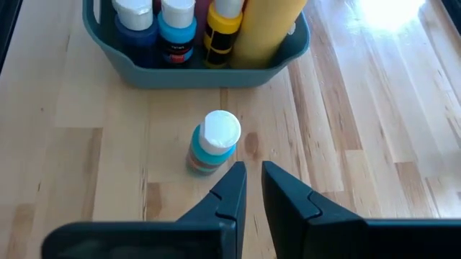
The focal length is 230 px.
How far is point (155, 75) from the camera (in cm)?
22.0
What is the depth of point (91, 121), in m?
0.230
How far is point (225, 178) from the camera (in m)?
0.084
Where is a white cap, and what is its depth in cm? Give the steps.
Pixel: (220, 126)
Opposite edges: (203, 149), (233, 115)
Apparent span = sqrt((233 - 203)^2 + (149 - 115)^2) = 45 px
Real span: about 3.1 cm
Depth = focal length * real span / apparent span = 230 * 3.1 / 45 = 15.8 cm
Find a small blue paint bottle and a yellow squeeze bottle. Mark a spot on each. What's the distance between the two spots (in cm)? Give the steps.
Small blue paint bottle: at (176, 20), depth: about 20.8 cm
Yellow squeeze bottle: at (271, 15), depth: about 20.4 cm
Difference across the image: about 8.4 cm
Depth difference = 20.8 - 20.4 = 0.4 cm
Distance = sqrt(difference across the image^2 + depth difference^2) = sqrt(8.4^2 + 0.4^2) = 8.4 cm
